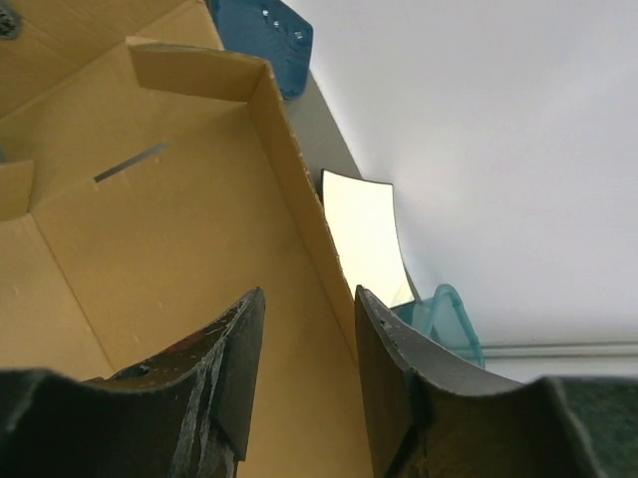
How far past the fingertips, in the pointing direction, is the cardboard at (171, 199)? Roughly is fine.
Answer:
12 cm
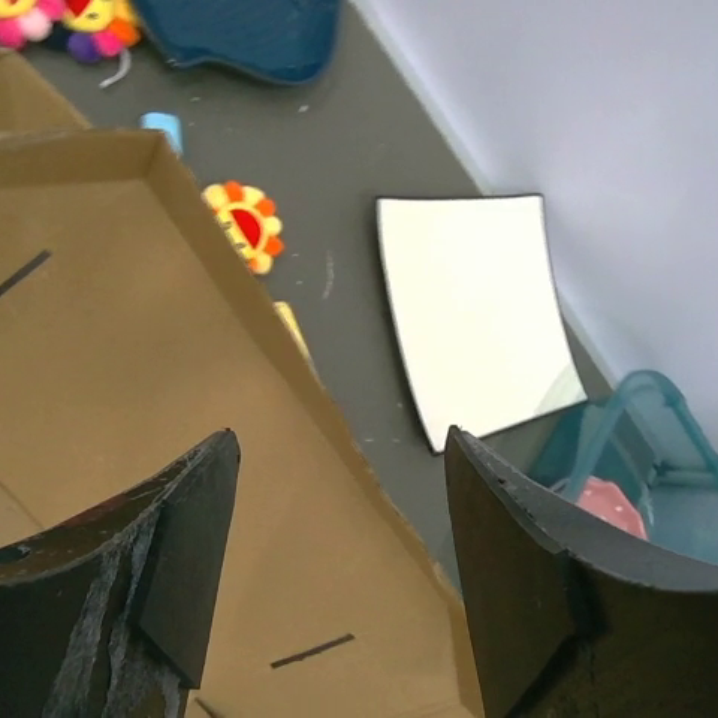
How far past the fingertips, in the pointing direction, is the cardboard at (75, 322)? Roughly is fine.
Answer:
11 cm
